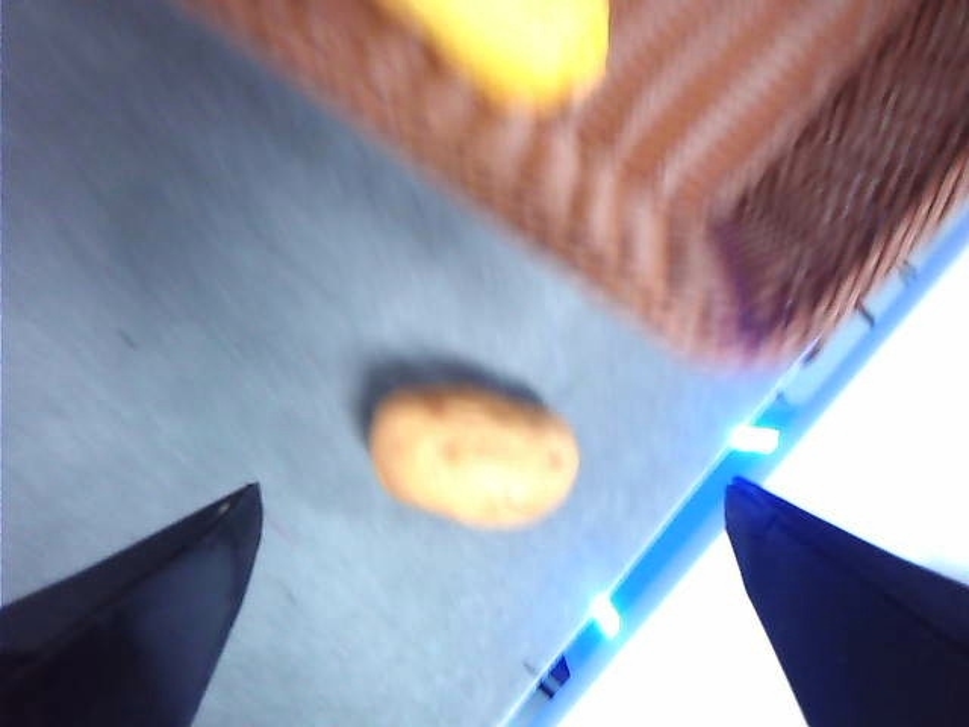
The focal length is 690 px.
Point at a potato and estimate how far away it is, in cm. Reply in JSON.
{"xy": [473, 456], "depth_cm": 28.8}
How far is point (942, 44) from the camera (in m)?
0.27
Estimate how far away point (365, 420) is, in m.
0.33
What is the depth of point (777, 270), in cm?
25.6
